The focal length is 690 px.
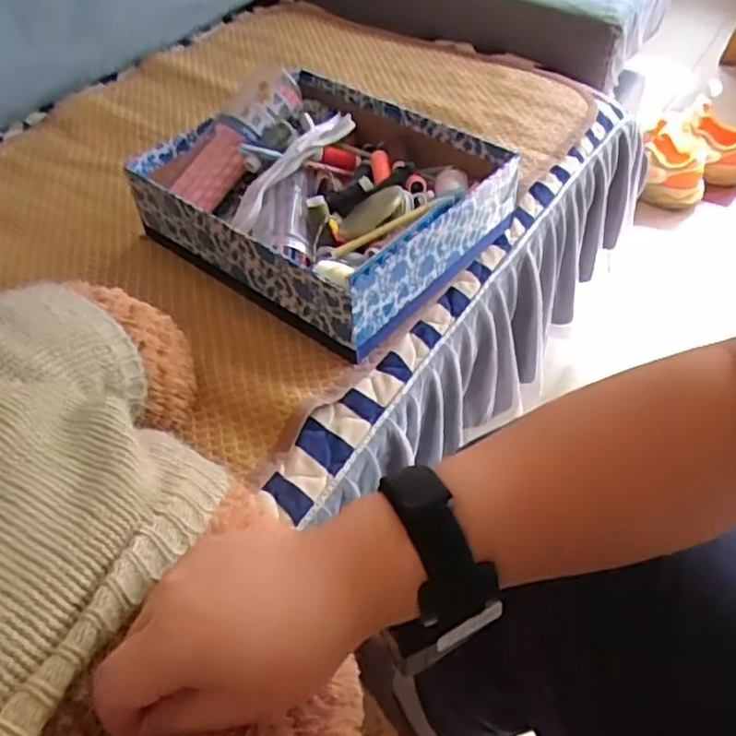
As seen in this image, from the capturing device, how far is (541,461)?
0.31 meters

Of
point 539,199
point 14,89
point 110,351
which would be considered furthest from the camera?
point 14,89

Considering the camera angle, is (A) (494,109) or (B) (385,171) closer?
(B) (385,171)

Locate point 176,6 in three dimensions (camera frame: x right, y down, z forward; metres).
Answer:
(-0.259, -0.489, 0.931)

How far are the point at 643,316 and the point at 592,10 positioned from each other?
778mm

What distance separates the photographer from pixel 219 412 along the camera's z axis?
537 mm

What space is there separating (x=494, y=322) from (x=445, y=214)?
14.0cm

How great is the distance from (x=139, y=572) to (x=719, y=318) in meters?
1.62

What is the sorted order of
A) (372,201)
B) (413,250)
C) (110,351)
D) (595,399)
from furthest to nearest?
(372,201) → (413,250) → (110,351) → (595,399)

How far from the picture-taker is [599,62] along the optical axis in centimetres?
105.0

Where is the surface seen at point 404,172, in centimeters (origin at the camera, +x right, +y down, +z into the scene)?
(3.4, -18.4, 64.8)

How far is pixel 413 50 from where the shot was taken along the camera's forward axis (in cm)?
93.2

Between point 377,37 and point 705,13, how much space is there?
164.3 cm

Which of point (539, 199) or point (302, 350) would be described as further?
point (539, 199)

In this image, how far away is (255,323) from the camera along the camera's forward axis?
60.5 cm

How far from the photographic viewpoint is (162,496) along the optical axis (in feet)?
1.16

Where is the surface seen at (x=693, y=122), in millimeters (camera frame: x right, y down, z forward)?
(648, -490, 1371)

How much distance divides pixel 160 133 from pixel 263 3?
351 millimetres

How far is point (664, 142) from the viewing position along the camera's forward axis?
1.35 meters

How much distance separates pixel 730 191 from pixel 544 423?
1371 millimetres

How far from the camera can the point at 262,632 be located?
10.49 inches

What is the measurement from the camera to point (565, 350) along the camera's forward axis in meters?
1.07

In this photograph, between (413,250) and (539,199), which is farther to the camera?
(539,199)
